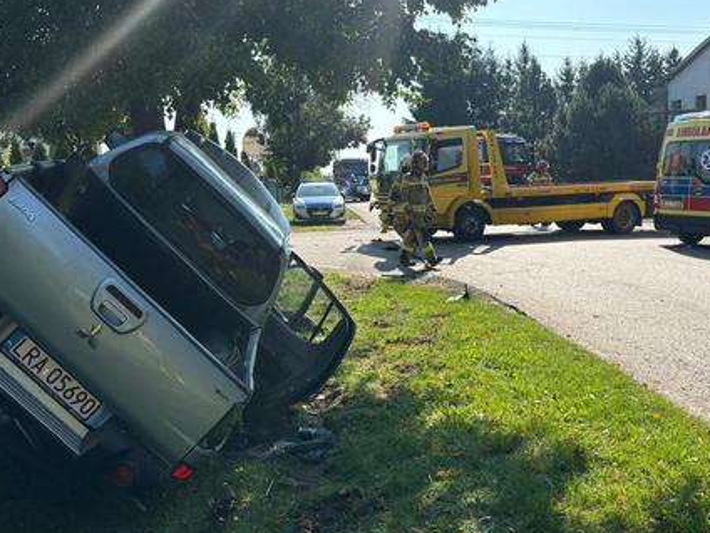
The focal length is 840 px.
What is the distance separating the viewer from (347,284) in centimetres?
1201

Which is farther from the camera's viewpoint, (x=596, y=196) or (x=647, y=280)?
(x=596, y=196)

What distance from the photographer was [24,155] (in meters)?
11.3

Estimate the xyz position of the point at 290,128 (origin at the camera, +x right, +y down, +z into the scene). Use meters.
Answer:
(-3.59, -7.73, 47.07)

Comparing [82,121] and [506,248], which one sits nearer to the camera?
[82,121]

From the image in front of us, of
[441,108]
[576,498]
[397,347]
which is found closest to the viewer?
[576,498]

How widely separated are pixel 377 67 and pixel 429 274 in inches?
168

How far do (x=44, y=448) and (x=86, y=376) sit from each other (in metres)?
0.40

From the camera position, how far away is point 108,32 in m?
7.86

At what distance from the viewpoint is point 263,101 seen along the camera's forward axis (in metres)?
10.9

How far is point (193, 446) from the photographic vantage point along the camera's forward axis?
3.92 metres

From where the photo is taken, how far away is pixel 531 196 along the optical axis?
62.1 feet

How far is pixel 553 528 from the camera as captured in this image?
12.5ft

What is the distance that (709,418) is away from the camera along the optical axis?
17.7 ft

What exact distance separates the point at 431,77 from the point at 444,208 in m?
8.19

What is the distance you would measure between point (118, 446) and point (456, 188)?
1509cm

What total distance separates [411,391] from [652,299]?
5.04 meters

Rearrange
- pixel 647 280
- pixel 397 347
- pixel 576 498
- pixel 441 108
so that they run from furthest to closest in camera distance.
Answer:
pixel 441 108 → pixel 647 280 → pixel 397 347 → pixel 576 498

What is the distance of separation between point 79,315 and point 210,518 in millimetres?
1331

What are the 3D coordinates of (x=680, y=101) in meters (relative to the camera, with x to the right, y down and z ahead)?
(18.16, -9.20, 46.30)

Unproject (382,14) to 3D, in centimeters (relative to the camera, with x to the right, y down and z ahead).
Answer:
(30, -273, 907)

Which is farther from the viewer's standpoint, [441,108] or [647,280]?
[441,108]

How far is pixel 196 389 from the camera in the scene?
12.8ft
